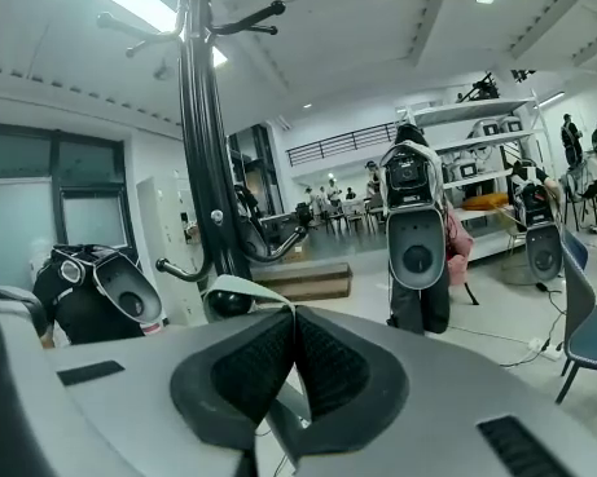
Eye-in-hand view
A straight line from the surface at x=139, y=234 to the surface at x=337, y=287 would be 2.62 m long.
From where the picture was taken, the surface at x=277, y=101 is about 2.43 m away.
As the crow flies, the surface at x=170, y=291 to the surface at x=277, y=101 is 3.04 m.
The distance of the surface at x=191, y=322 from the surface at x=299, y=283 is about 1.58 m.
